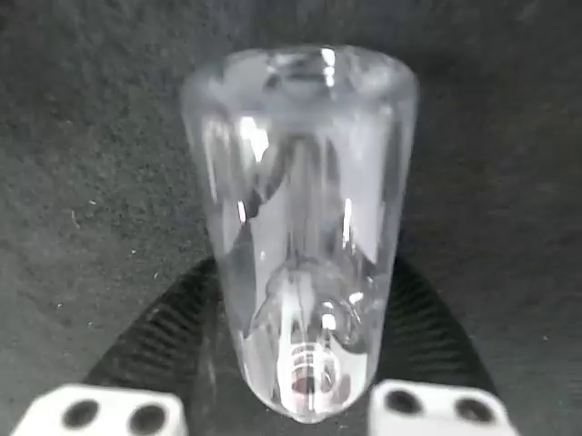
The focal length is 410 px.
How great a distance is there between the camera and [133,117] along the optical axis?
0.110 meters

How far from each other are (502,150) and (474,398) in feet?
0.195

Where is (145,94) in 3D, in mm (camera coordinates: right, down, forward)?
(-36, -30, 106)

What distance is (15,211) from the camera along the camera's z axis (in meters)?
0.137

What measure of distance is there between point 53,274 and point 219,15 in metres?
0.116

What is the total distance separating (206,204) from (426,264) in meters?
0.070

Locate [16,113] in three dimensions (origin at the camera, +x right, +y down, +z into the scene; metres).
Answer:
(-0.074, -0.027, 0.114)

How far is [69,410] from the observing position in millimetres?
74

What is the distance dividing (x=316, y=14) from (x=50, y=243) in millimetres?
117

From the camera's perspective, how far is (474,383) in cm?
8.1

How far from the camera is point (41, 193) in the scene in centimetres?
13.0

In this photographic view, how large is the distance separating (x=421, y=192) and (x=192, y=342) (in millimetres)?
71

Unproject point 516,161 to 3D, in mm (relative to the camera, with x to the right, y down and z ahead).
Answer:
(58, -13, 104)

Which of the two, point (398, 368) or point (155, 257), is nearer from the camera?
point (398, 368)

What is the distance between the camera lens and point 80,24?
98 millimetres

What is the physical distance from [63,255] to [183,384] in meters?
0.088

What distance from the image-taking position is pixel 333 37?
0.092 metres

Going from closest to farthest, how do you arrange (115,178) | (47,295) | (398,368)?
(398,368)
(115,178)
(47,295)

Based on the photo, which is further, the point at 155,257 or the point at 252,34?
the point at 155,257

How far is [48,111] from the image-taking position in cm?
11.3

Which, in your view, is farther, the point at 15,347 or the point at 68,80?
the point at 15,347

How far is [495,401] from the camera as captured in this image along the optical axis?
0.076m

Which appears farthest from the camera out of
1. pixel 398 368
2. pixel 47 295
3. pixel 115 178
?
pixel 47 295
